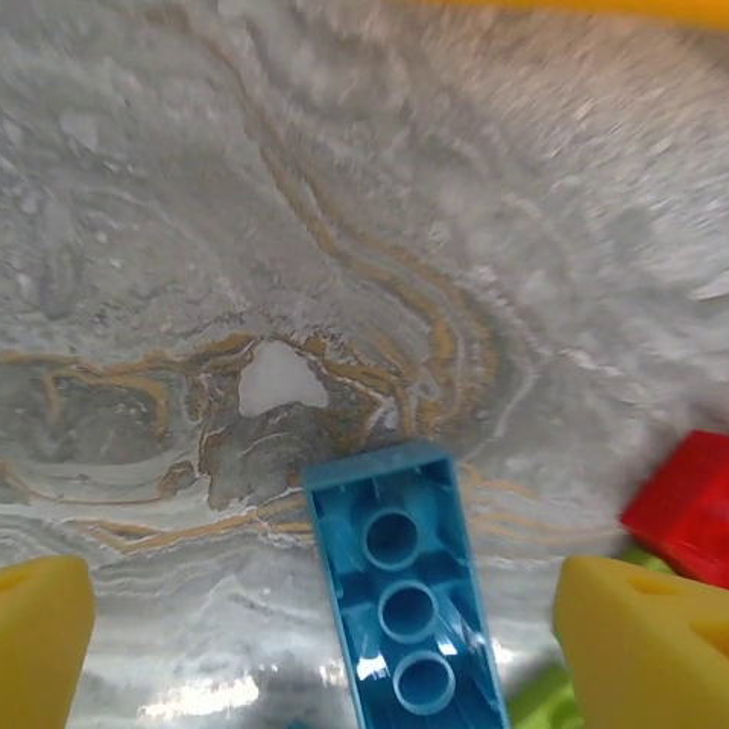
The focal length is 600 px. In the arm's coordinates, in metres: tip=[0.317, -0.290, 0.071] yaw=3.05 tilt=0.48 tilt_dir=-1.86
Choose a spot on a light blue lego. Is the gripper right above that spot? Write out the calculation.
Light blue lego: at (386, 508)
Where the gripper would land: (306, 533)
Gap right in the image ~ 0.018 m
Gap up in the image ~ 0.006 m
Image right, in the arm's axes = (cos(yaw), sin(yaw)) = (cos(3.05), sin(3.05)) = (-0.996, 0.091)
Image up, in the arm's axes = (-sin(yaw), cos(yaw)) = (-0.091, -0.996)
Move = gap right * image right + gap up * image up = 0.018 * (-0.996, 0.091) + 0.006 * (-0.091, -0.996) = (-0.018, -0.004) m
Goal = tip + move = (0.317, -0.290) + (-0.018, -0.004) = (0.299, -0.294) m
Distance to move = sqrt((-0.018)**2 + (-0.004)**2) = 0.018 m
Lined up (within 0.02 m)? 0.018 < 0.02, so yes
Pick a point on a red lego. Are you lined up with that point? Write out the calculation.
Red lego: at (713, 512)
Where the gripper would land: (306, 533)
Gap right in the image ~ 0.092 m
Gap up in the image ~ 0.002 m
Image right, in the arm's axes = (cos(yaw), sin(yaw)) = (cos(3.05), sin(3.05)) = (-0.996, 0.091)
Image up, in the arm's axes = (-sin(yaw), cos(yaw)) = (-0.091, -0.996)
Move = gap right * image right + gap up * image up = 0.092 * (-0.996, 0.091) + 0.002 * (-0.091, -0.996) = (-0.092, 0.006) m
Goal = tip + move = (0.317, -0.290) + (-0.092, 0.006) = (0.225, -0.284) m
Distance to move = sqrt((-0.092)**2 + 0.006**2) = 0.092 m
Lined up (within 0.02 m)? 0.092 >= 0.02, so no
